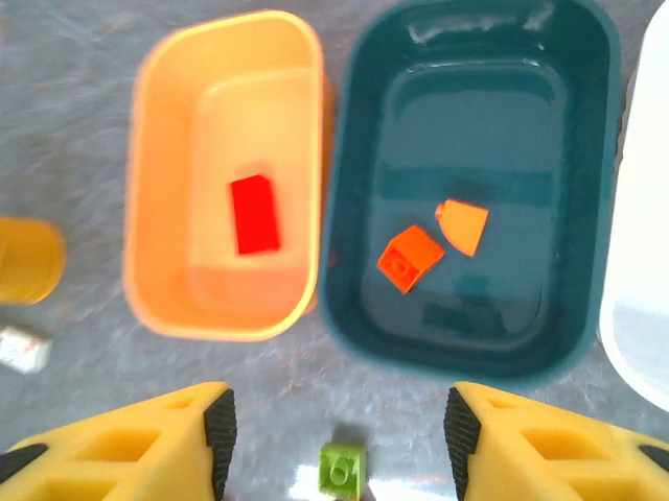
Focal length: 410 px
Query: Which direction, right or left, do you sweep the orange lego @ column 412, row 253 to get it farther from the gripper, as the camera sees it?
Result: right
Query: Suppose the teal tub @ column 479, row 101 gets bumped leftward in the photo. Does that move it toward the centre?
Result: yes
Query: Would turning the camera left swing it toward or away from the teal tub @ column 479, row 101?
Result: away from
